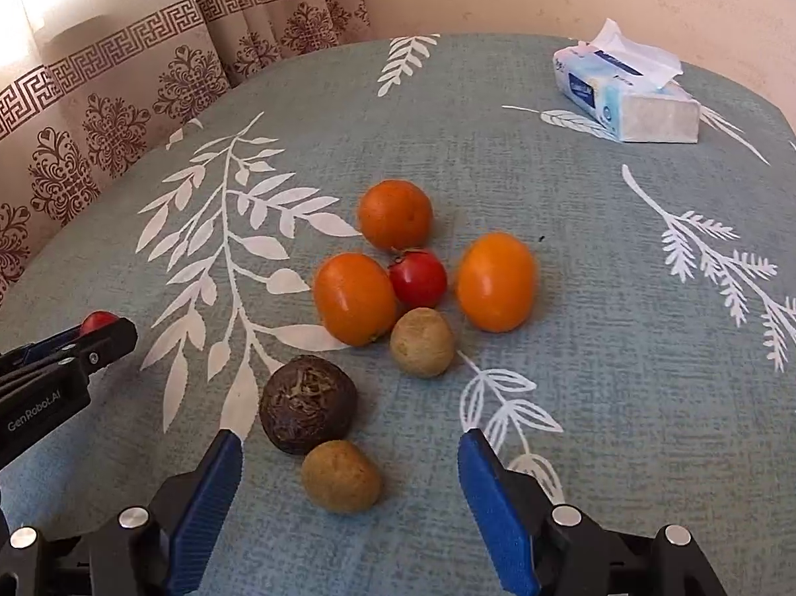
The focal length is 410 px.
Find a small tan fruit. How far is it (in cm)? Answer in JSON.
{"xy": [341, 480], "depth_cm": 12.6}
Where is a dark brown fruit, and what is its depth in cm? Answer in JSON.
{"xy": [308, 400], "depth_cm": 14.7}
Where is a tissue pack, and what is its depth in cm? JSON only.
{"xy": [639, 111], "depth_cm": 21.0}
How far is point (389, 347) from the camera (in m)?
0.178
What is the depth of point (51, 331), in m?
0.242
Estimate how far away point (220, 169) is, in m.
0.326
